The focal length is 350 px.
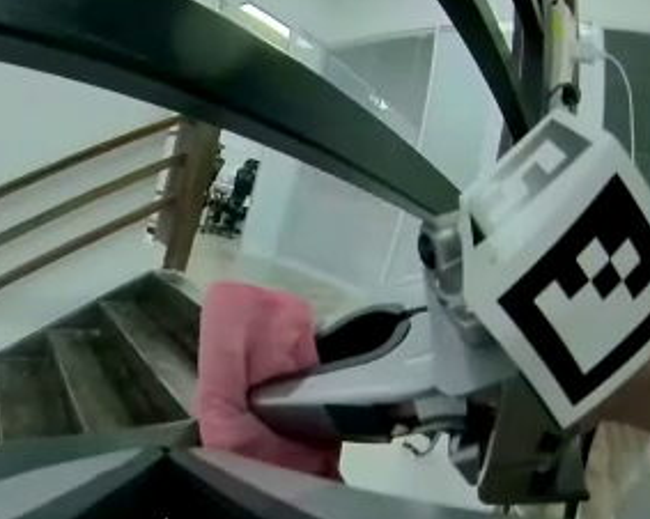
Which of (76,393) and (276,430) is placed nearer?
(276,430)

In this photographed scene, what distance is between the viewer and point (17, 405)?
0.722 metres

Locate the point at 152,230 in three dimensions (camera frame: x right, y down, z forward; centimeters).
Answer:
(-73.9, -14.0, 140.8)

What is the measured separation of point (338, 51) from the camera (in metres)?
3.234

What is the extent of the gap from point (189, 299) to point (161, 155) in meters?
0.676

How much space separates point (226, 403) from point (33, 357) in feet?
4.368

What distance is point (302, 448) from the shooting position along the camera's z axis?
160 millimetres

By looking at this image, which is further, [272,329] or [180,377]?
[180,377]

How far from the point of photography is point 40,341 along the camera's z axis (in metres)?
0.980

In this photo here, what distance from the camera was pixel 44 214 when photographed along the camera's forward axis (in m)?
0.994

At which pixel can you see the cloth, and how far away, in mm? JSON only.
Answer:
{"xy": [240, 343], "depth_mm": 164}

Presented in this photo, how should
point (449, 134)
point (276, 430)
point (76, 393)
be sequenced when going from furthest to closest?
point (449, 134) > point (76, 393) > point (276, 430)

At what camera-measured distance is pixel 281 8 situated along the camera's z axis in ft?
9.150

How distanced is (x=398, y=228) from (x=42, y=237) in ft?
7.859

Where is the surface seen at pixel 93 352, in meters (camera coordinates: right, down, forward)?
(-0.801, 0.340, 1.018)

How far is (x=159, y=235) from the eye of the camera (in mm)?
1411

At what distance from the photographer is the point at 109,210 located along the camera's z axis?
1211 mm

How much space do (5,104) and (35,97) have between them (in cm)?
11.6
